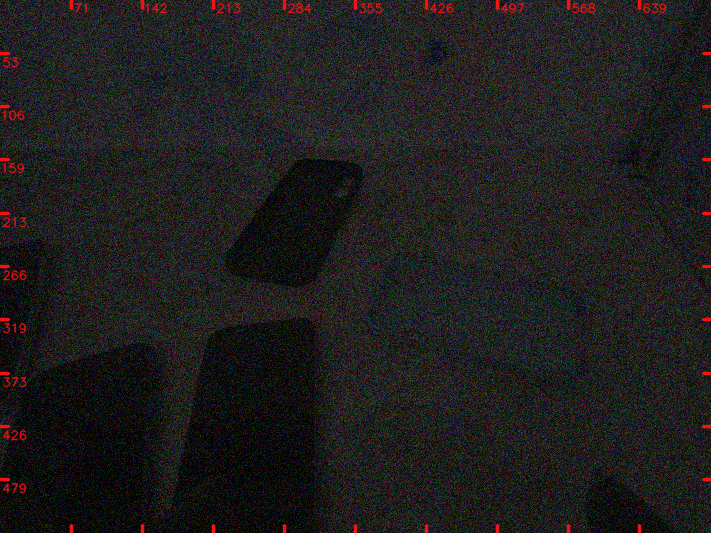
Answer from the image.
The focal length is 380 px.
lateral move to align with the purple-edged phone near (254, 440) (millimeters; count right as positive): -83
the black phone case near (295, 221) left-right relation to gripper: left
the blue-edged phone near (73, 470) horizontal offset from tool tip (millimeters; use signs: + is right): -174
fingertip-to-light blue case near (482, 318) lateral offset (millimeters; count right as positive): 53
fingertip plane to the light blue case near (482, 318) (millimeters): 163
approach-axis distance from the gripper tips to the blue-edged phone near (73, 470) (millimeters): 75
